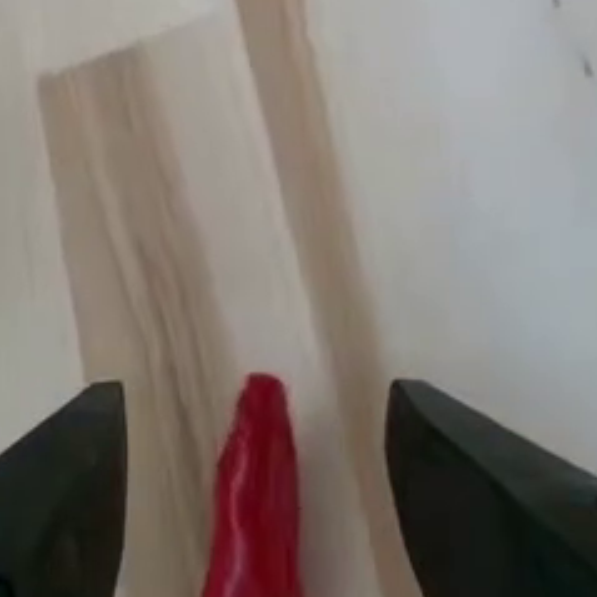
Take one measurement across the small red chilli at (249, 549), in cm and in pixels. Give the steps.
Actual size ≈ 1.4 cm
Edges: (211, 549), (298, 549)
Apparent size = 298 − 211 = 87 px
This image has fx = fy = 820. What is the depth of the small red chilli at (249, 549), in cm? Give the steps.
Depth = focal length × actual size / apparent size = 820 × 1.4 / 87 = 13.2 cm
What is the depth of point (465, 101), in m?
0.136
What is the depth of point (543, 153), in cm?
13.1
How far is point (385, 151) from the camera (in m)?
0.139
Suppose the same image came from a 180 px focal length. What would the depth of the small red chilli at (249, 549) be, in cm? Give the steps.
Depth = focal length × actual size / apparent size = 180 × 1.4 / 87 = 2.9 cm
